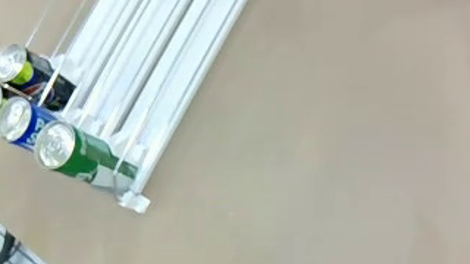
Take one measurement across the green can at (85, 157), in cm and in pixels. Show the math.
Actual span ≈ 4.6 cm
Edges: (76, 178), (95, 138)
Span in the image = √((95 - 76)² + (178 - 138)²) = 44 px
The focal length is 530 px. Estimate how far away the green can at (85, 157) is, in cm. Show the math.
Depth = focal length · actual span / span in the image = 530 · 4.6 / 44 = 55.4 cm
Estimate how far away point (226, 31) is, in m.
0.630
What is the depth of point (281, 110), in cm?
58.6
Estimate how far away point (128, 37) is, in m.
0.690
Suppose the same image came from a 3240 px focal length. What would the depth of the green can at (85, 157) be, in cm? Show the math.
Depth = focal length · actual span / span in the image = 3240 · 4.6 / 44 = 338.7 cm
